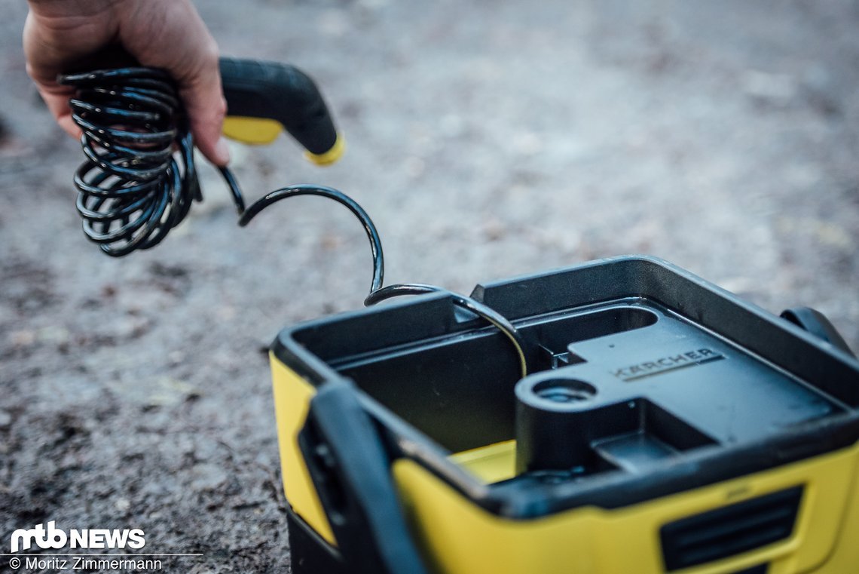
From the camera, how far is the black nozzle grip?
106.7 centimetres
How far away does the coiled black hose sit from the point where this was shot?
100.0 centimetres
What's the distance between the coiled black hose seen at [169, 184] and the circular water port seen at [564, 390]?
37.2 centimetres
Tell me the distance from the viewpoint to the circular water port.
77.9 centimetres
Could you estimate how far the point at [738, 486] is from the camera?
70.2 centimetres
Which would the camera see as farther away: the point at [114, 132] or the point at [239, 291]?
the point at [239, 291]
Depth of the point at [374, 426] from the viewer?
72.1 centimetres
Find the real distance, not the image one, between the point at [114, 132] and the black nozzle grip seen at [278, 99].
16.4 centimetres
